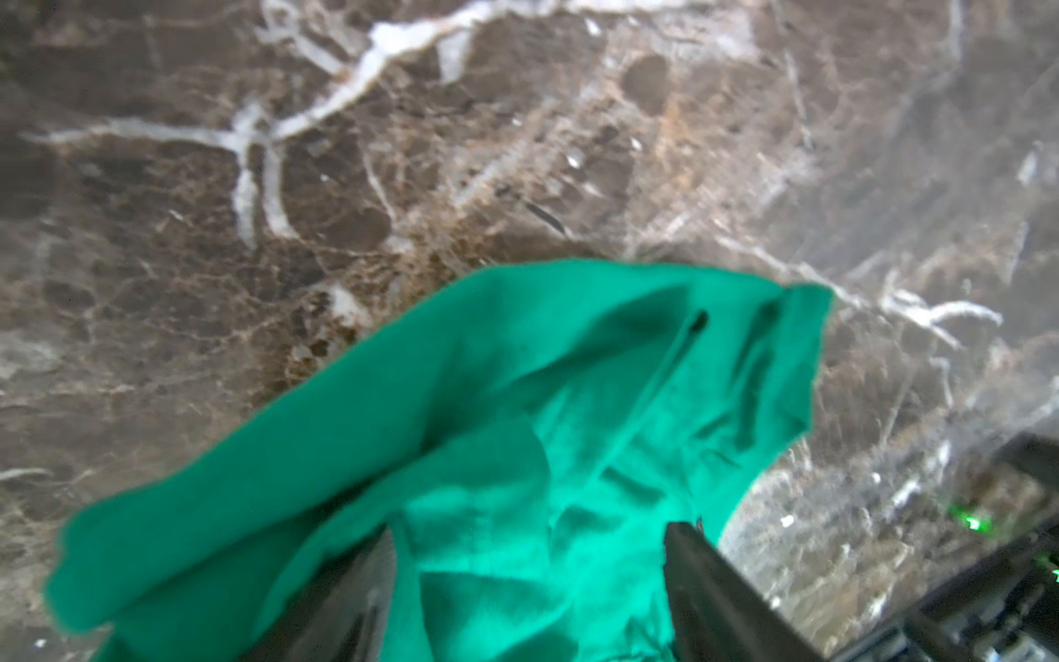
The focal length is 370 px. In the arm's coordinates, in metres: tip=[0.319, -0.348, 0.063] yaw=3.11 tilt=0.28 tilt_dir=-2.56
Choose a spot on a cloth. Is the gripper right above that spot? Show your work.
Cloth: pixel (575, 405)
Going straight down, the gripper lands at: (495, 431)
Error right in the image ≈ 0.023 m
Error up in the image ≈ 0.017 m
Image right, in the arm's axes = (cos(yaw), sin(yaw)) = (cos(3.11), sin(3.11)) = (-1.000, 0.032)
Image up, in the arm's axes = (-sin(yaw), cos(yaw)) = (-0.032, -1.000)
Move = error right × image right + error up × image up = 0.023 × (-1.000, 0.032) + 0.017 × (-0.032, -1.000) = (-0.024, -0.016) m
Target = tip + move = (0.319, -0.348) + (-0.024, -0.016) = (0.295, -0.364) m
Distance to move = √((-0.024)² + (-0.016)²) = 0.029 m
Lined up (within 0.02 m)? 0.029 ≥ 0.02, so no
